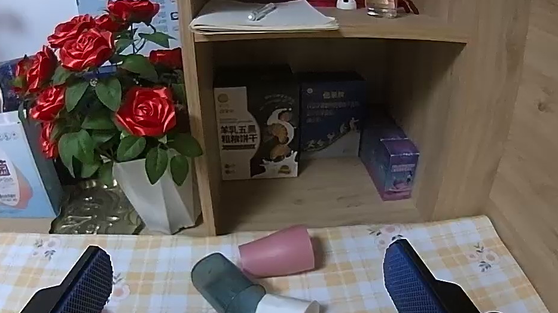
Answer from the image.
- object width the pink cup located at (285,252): 6.5 centimetres
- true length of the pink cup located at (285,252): 10.8 centimetres
